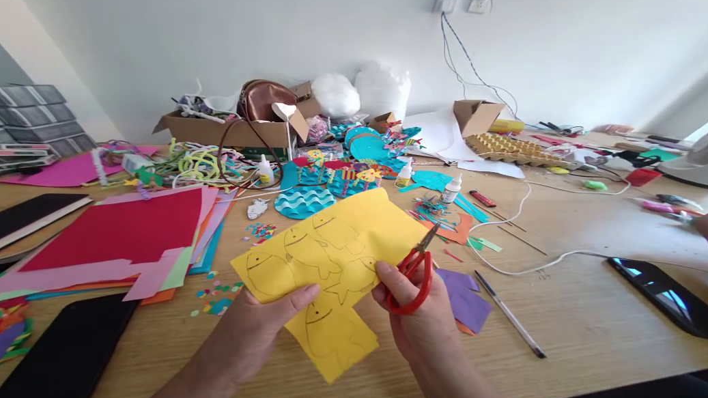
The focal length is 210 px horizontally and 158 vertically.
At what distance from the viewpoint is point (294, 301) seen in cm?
19.3

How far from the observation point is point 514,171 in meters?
0.77

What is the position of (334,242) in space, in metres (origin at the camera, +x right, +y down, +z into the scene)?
(-0.021, 0.059, 0.230)

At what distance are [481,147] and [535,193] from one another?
35.4 centimetres

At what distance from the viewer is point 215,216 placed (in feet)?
1.44

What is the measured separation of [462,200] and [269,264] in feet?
1.77

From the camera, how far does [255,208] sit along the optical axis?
0.48 metres

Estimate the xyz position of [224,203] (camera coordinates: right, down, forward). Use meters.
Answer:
(-0.294, 0.012, 0.472)

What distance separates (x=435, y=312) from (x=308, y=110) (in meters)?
0.93

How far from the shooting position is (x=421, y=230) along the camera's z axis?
0.892 ft

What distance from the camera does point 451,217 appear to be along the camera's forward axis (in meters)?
0.52

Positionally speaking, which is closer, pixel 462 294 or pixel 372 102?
pixel 462 294

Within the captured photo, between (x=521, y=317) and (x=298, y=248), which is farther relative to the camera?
(x=521, y=317)

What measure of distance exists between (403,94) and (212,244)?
102.0 cm

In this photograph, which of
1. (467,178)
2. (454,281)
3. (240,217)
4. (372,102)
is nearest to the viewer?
(454,281)

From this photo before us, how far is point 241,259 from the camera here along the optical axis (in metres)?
0.21

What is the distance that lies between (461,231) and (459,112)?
0.89 m

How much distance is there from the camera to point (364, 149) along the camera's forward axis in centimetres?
72.9

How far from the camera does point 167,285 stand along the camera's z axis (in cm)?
31.0

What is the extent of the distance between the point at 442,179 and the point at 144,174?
813 mm

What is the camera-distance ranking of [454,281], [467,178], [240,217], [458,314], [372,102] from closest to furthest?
[458,314] → [454,281] → [240,217] → [467,178] → [372,102]

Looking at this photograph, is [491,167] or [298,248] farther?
[491,167]

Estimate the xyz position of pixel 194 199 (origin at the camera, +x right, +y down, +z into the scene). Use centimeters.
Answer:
(-35.4, 0.0, 45.9)
